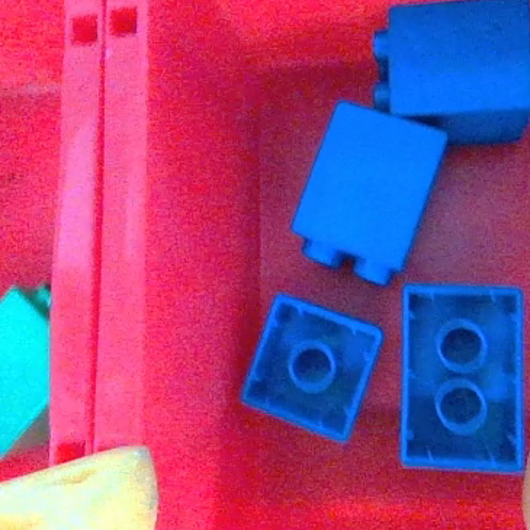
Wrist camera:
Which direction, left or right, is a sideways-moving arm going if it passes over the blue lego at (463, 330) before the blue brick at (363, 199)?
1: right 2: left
2
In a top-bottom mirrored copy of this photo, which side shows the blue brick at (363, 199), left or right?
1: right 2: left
1
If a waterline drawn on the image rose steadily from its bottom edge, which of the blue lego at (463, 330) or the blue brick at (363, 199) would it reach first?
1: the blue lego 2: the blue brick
1
